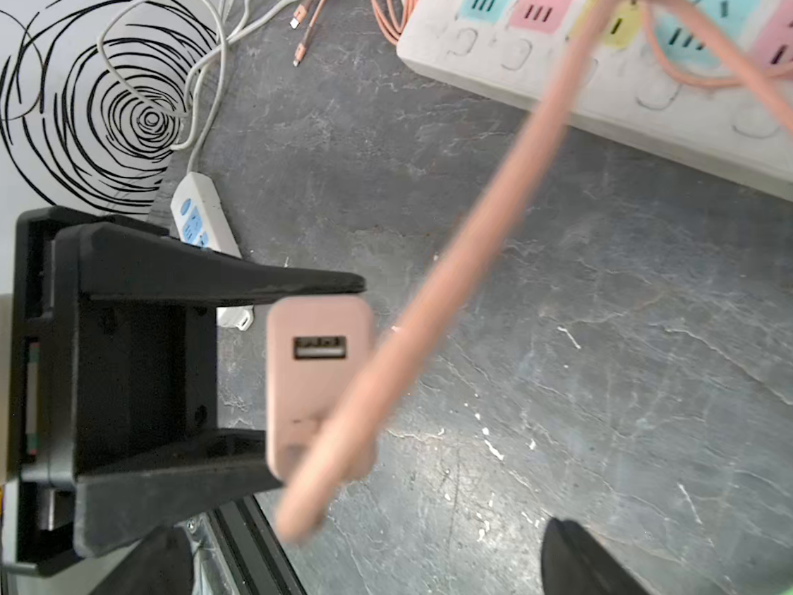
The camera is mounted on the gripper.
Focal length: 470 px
Q: Is the power strip located at x=729, y=103 within reach for the gripper fingertips if they can only go 500 mm in a straight line? Yes or no?
A: yes
Q: In relation to the plug located at x=317, y=368, is the power strip located at x=729, y=103 right or left in the image?
A: right
Q: which way does the plug located at x=317, y=368 move in the image to get to the power strip located at x=729, y=103, up or down?
A: up
Q: Moving the plug located at x=317, y=368 so it sits at the power strip located at x=729, y=103: farther from the camera, or closer to the camera?
A: farther
